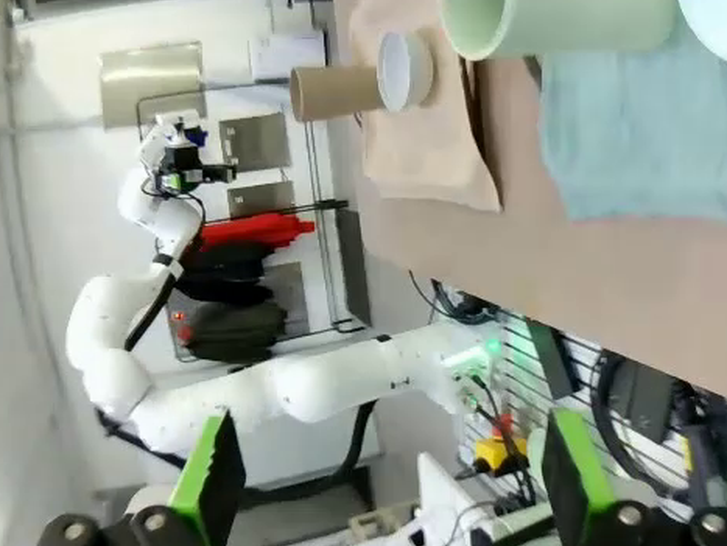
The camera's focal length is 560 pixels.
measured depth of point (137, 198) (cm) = 106.2
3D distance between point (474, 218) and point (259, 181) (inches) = 149.3
